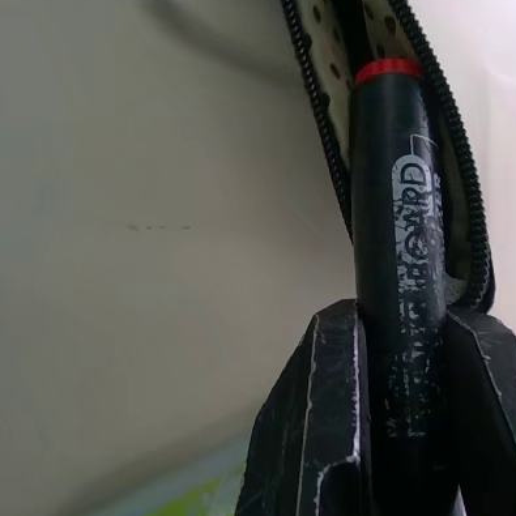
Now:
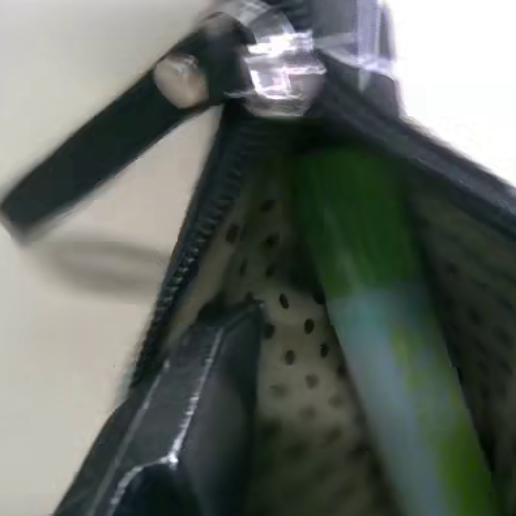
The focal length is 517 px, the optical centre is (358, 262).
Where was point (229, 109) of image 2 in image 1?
out of view
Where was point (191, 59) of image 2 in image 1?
out of view
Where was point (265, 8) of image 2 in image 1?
out of view
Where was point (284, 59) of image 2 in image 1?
out of view
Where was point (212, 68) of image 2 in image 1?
out of view
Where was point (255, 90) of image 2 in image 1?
out of view
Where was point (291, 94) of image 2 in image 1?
out of view
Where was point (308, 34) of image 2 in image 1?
out of view
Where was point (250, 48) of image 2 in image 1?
out of view
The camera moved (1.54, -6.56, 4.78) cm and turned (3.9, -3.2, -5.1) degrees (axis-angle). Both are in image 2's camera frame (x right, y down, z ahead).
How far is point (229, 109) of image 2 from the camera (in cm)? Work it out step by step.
In image 1: out of view, so can't triangulate
Depth by eye: about 7.5 cm
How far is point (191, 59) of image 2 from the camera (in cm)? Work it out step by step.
In image 1: out of view, so can't triangulate
Depth by eye: about 7.2 cm
